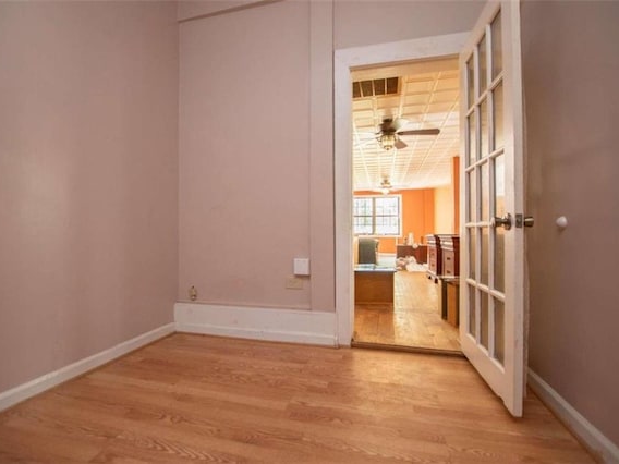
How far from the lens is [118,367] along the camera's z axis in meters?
1.72

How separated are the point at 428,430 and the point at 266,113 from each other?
2133 mm

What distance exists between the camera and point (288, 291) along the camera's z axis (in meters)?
2.22

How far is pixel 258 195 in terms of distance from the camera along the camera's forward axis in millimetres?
2266

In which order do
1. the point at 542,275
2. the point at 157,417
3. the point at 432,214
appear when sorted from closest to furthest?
the point at 157,417
the point at 542,275
the point at 432,214

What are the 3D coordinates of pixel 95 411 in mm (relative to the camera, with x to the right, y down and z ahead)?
(-947, 791, 1289)

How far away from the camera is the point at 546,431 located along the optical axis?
1.23m

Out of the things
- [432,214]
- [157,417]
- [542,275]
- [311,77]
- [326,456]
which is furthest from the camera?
[432,214]

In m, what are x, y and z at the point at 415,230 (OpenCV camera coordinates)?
(3.73, -0.06, 10.77)

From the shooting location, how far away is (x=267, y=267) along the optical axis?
2259 mm

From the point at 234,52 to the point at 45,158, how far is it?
1.54 m

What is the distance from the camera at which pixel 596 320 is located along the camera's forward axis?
3.76ft

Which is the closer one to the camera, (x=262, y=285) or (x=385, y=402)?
(x=385, y=402)

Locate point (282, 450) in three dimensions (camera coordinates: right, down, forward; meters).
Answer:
(-0.10, 0.79, 1.08)

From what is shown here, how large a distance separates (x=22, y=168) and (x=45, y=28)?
0.72 m

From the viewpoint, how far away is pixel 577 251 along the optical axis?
1.25 metres

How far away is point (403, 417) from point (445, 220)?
8.94m

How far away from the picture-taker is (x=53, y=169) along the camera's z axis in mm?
1489

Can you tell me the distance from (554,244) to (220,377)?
177 cm

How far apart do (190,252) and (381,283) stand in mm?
2209

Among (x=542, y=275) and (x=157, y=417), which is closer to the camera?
(x=157, y=417)

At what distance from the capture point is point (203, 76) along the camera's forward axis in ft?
7.79
